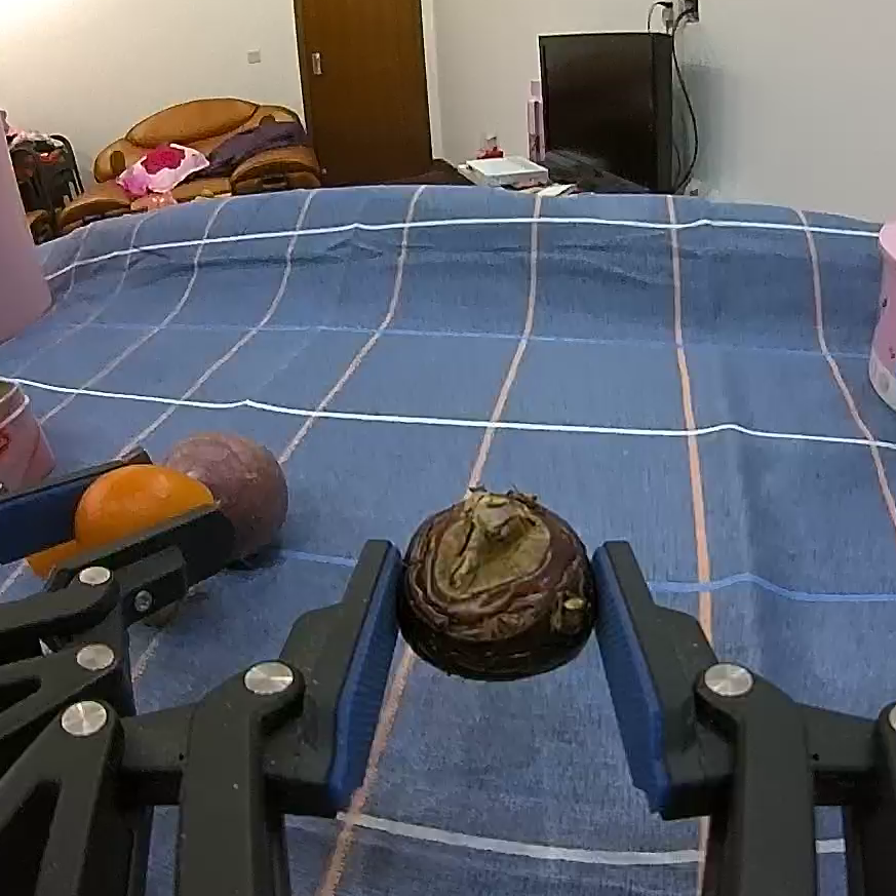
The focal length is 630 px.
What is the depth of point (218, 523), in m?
0.149
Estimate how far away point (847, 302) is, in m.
0.341
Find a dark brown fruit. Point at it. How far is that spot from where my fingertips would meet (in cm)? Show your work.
Where the fingertips would meet: at (497, 569), depth ≈ 12.9 cm
Dark brown fruit: at (498, 604), depth ≈ 10.3 cm
Ahead = object depth - fingertip depth = 10.3 - 12.9 = -2.6 cm
Right of the fingertips ≈ 0.0 cm
Down from the fingertips ≈ -0.1 cm
Straight-line distance = √(ahead² + right² + down²) = √((-2.6)² + 0.0² + (-0.1)²) = 2.6 cm
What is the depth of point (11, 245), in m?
0.435
